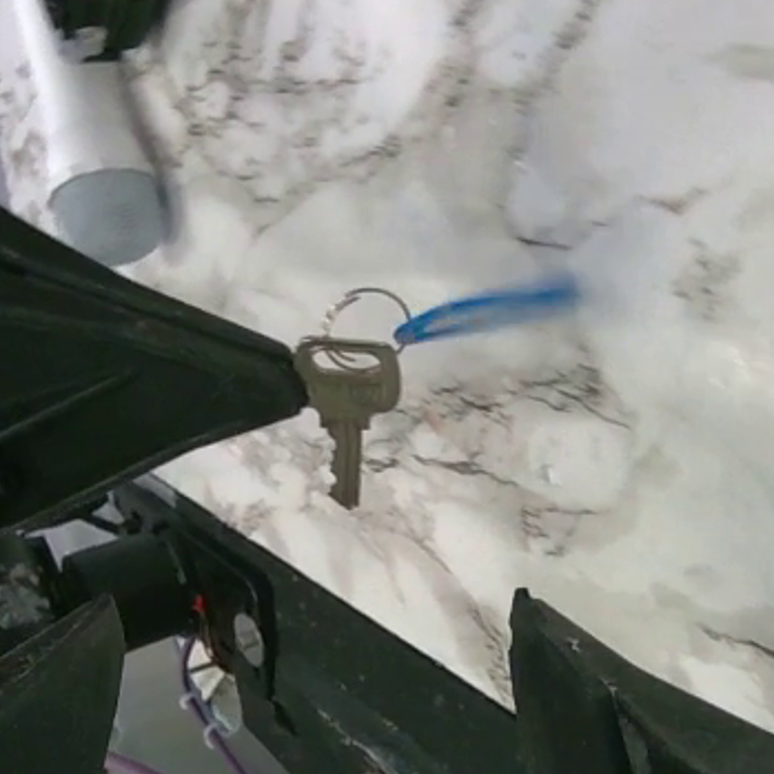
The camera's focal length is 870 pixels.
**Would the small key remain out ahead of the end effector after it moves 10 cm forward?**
no

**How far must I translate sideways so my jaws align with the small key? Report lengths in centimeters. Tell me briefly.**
It comes to 0.7 cm right.

